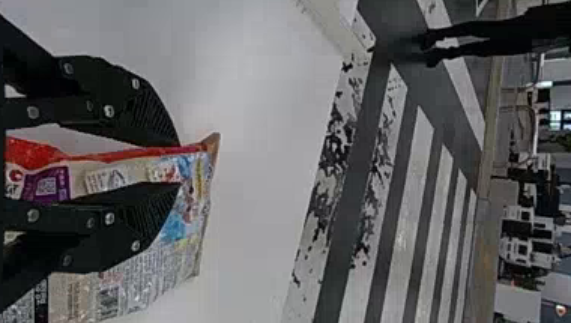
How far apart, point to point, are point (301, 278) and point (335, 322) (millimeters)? 568
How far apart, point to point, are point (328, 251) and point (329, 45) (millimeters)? 1640
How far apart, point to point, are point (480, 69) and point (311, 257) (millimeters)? 5086
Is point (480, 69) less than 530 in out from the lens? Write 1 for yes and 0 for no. 1
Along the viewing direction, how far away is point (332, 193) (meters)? 2.043
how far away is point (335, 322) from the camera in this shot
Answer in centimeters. 214.4
